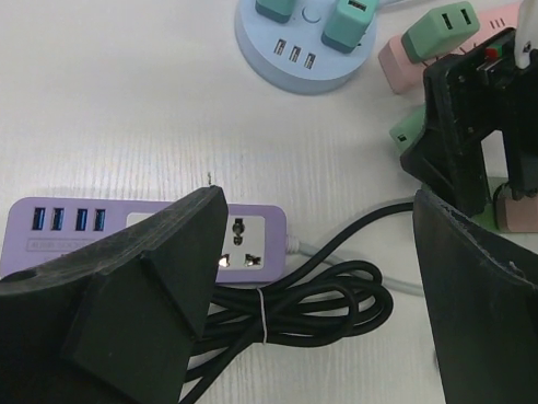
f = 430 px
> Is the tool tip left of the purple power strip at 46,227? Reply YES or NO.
NO
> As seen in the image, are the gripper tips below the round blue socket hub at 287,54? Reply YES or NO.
YES
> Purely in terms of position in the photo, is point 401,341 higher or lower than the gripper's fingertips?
lower
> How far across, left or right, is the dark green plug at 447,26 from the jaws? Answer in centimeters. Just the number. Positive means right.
8.7
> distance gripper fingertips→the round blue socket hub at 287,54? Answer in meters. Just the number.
0.184
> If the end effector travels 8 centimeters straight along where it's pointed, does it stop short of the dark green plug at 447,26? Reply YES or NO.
YES
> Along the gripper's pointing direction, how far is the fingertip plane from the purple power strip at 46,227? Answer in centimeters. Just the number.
3.3
